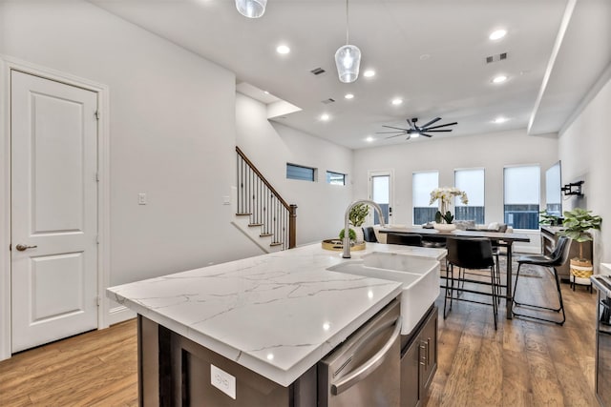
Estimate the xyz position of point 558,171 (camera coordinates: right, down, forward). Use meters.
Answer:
(4.88, -0.63, 5.31)

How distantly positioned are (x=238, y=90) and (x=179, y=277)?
4629mm

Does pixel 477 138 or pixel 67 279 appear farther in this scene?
pixel 477 138

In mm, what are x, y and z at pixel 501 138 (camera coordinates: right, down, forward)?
(5051, -1671, 7074)

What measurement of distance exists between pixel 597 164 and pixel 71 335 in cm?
642

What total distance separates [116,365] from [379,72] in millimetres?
4428

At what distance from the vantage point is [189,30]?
305 centimetres

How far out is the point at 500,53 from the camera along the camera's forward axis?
346 cm

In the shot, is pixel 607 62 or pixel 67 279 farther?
pixel 607 62

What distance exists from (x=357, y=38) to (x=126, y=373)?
387 centimetres

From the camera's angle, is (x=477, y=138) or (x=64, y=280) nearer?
(x=64, y=280)

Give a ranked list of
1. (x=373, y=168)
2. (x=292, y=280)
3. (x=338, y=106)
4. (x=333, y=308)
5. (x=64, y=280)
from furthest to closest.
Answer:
1. (x=373, y=168)
2. (x=338, y=106)
3. (x=64, y=280)
4. (x=292, y=280)
5. (x=333, y=308)

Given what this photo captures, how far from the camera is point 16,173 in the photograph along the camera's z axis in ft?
7.29

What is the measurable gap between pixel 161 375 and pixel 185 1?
3.11 metres

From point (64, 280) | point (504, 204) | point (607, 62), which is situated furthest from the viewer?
point (504, 204)

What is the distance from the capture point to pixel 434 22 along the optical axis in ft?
9.45

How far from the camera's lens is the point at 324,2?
2.62 metres

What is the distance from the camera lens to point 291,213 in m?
5.03

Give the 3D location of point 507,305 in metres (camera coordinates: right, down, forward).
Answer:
(2.18, 1.10, 2.97)

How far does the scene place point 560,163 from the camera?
18.2 ft

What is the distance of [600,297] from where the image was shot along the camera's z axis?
147 cm

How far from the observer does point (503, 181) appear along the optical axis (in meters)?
7.07

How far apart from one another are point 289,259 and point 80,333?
2.34m
